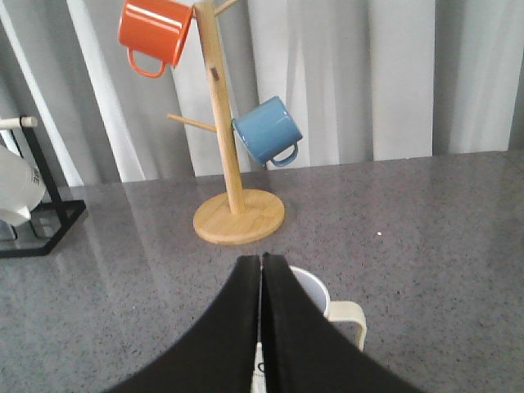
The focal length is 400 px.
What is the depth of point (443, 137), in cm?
68.6
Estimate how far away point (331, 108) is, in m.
0.663
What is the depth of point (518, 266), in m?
0.438
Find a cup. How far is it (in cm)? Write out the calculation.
Pixel: (268, 130)
Edges: (247, 149), (294, 121)
Apparent size = sqrt((294 - 247)^2 + (149 - 121)^2) = 55 px
True size: about 6.7 cm
Distance from the camera = focal length * true size / apparent size = 400 * 6.7 / 55 = 48.7 cm
